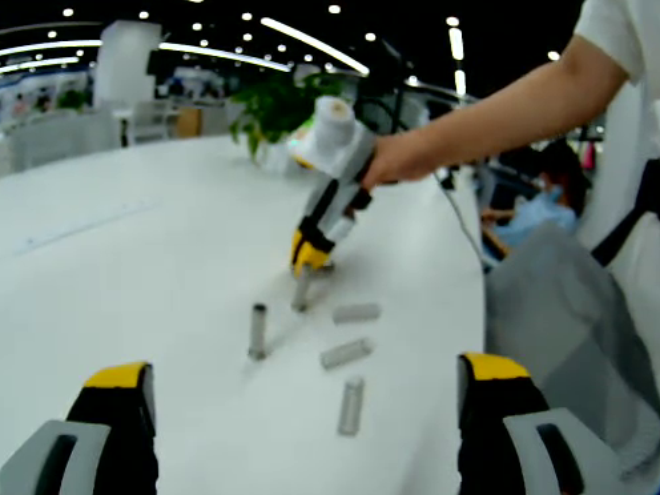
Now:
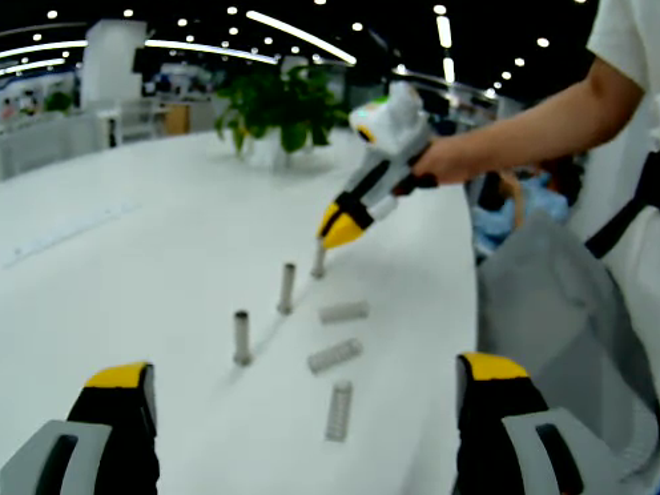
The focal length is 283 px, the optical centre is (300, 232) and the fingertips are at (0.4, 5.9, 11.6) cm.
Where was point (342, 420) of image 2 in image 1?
[353, 416]
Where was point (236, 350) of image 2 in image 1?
[251, 344]
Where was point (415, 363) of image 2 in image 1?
[424, 363]
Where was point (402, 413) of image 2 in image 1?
[411, 410]
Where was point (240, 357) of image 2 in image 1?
[255, 351]
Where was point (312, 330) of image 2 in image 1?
[325, 328]
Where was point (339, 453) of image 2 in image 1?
[349, 448]
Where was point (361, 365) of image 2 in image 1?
[372, 363]
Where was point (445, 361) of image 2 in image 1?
[450, 362]
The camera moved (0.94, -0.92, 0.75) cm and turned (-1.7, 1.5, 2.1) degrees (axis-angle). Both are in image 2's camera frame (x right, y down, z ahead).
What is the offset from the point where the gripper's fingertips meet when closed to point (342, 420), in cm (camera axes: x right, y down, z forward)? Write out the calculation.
Same point in image 1: (353, 416)
Lens distortion: too large to triangulate
Depth by eye ~ 18.3 cm
Right of the camera ~ 3.3 cm
Down from the camera ~ 14.7 cm
From the fingertips = (right, down, depth) - fingertips = (3.3, 14.7, 18.3) - (0.4, 5.9, 11.6) = (2.9, 8.8, 6.7) cm
Between the fingers? no
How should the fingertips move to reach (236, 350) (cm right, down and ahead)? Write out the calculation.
Same point in image 1: (251, 344)
Lens distortion: too large to triangulate
Depth by eye ~ 21.8 cm
Right of the camera ~ -5.3 cm
Down from the camera ~ 9.9 cm
From the fingertips = (right, down, depth) - fingertips = (-5.3, 9.9, 21.8) - (0.4, 5.9, 11.6) = (-5.7, 4.0, 10.2) cm
Between the fingers? no
